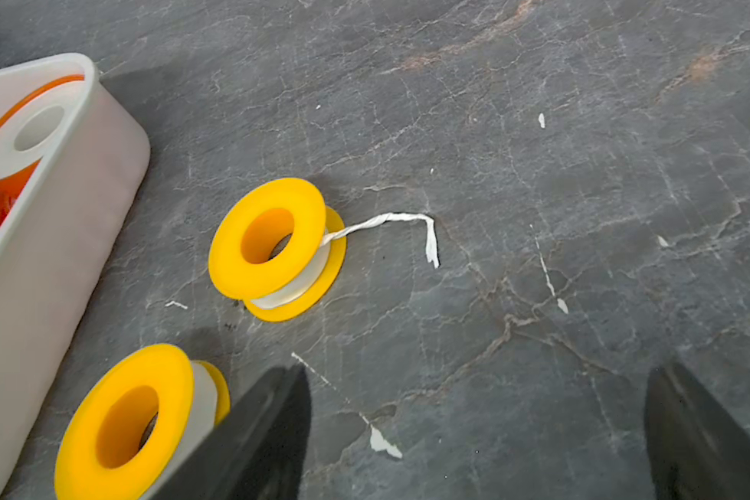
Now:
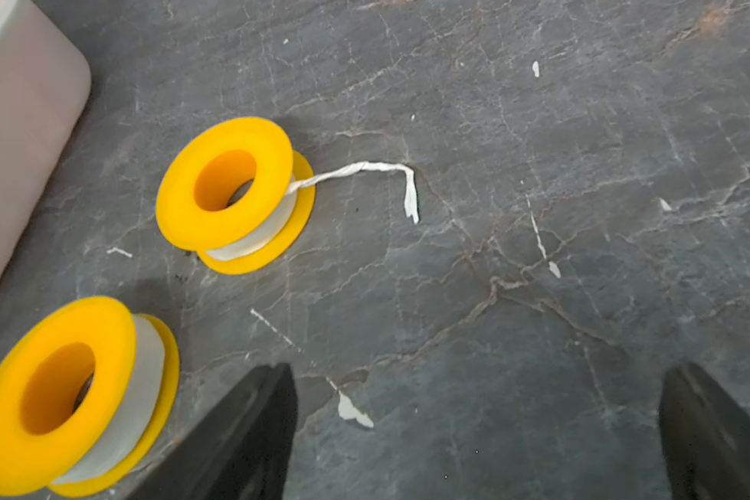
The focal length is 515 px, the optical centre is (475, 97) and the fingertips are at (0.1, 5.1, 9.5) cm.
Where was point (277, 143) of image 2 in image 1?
[312, 200]
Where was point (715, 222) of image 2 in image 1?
[709, 255]
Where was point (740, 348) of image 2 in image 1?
[735, 373]
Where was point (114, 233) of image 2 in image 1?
[172, 288]
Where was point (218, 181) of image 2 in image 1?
[261, 236]
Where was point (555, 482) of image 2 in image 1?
out of view
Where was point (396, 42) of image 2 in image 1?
[416, 102]
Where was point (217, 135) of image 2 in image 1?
[259, 195]
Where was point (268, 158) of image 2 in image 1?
[304, 214]
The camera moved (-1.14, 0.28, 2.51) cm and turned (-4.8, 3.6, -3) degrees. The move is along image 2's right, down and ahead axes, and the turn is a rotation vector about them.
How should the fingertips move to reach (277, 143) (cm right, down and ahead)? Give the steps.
Same point in image 1: (312, 200)
Lens distortion: small
With the camera's turn undone = (312, 200) rotated by (4.8, -3.6, 3) degrees = (274, 148)
Parallax in y = 148 - 143 = 5 px, too small to triangulate
Depth by eye: about 21.9 cm
Right of the camera: about -8.4 cm
Down from the camera: about 1.8 cm
From the fingertips = (right, down, depth) - fingertips = (-8.4, 1.8, 21.9) - (0.1, 5.1, 9.5) = (-8.5, -3.3, 12.4) cm
Would closing now pinch that exact spot? no
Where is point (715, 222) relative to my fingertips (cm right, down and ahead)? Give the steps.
Same point in image 1: (709, 255)
Lens distortion: small
With the camera's turn undone = (709, 255) rotated by (4.8, -3.6, 3) degrees = (659, 216)
Parallax in x = 659 - 715 = -56 px
Pixels from centre = 659 - 475 = 184 px
Depth = (focal length * move right - pixels from centre * move ahead) / parallax = (515 * (-1.14) - 184 * 2.51) / (-56) = (-587.1 - 461.84) / (-56) = -1048.94 / (-56) = 18.7 cm
Right of the camera: about 8.8 cm
Down from the camera: about 4.3 cm
From the fingertips = (right, down, depth) - fingertips = (8.8, 4.3, 18.7) - (0.1, 5.1, 9.5) = (8.7, -0.8, 9.2) cm
Would closing now pinch that exact spot? no
